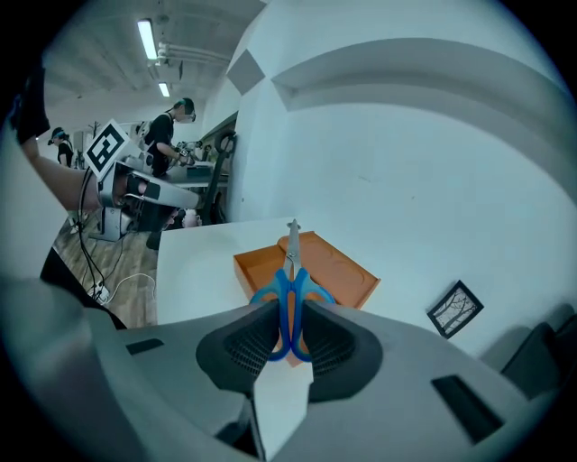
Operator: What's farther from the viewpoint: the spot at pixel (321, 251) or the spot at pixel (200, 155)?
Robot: the spot at pixel (200, 155)
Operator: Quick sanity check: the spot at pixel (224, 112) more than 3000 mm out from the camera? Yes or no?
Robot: no
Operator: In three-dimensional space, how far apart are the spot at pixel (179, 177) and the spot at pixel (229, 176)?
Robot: about 746 mm
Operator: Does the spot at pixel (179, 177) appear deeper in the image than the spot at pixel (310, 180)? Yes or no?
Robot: yes
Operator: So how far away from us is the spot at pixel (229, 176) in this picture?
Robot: about 1112 mm
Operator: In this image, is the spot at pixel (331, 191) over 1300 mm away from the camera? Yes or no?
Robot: no
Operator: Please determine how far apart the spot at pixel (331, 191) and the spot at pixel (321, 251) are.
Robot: about 340 mm
